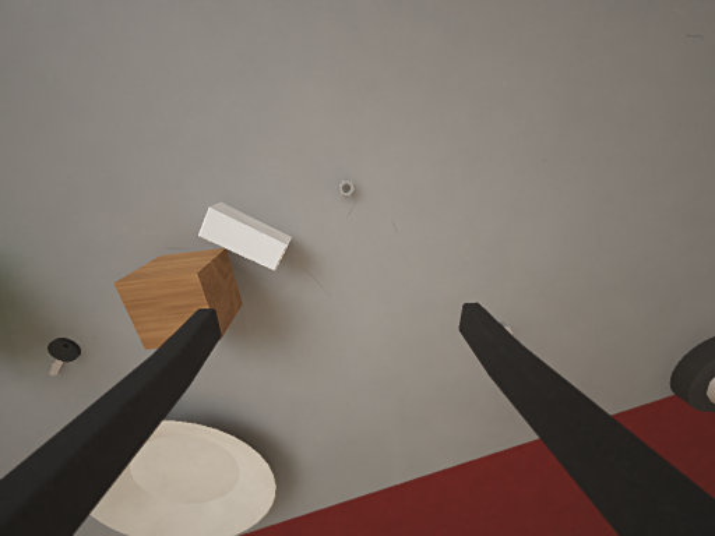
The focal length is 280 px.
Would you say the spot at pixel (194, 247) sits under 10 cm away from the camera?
No.
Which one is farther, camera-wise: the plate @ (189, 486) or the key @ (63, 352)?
Looking at the plate @ (189, 486) and the key @ (63, 352), the one further back is the plate.
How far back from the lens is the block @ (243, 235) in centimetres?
The photo places the block @ (243, 235) at a depth of 18.8 cm.
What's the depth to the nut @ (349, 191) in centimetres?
The depth of the nut @ (349, 191) is 20.0 cm.
